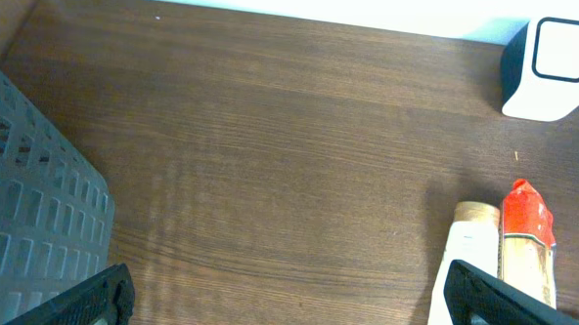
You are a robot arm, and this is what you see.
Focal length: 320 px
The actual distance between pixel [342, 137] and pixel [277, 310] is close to 24.6 centimetres.
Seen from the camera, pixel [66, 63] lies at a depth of 49.8 centimetres.
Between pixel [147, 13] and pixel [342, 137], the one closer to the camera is pixel [342, 137].
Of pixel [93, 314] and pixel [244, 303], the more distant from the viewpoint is pixel [244, 303].
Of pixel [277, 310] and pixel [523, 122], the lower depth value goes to pixel [277, 310].
